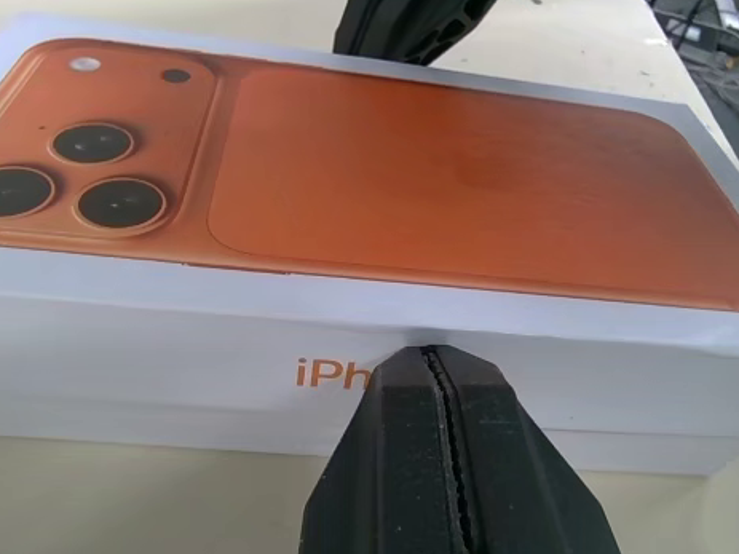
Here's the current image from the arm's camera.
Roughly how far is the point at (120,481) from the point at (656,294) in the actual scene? Roughly 0.105 m in a straight line.
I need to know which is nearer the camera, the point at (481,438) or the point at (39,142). The point at (481,438) is the nearer one.
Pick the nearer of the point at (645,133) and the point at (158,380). Closer: the point at (158,380)
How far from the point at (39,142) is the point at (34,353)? 0.042 m or so.
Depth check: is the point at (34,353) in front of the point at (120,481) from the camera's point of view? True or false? true
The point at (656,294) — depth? I'd estimate 0.108 m.
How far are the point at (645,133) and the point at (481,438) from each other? 0.116 m or so.
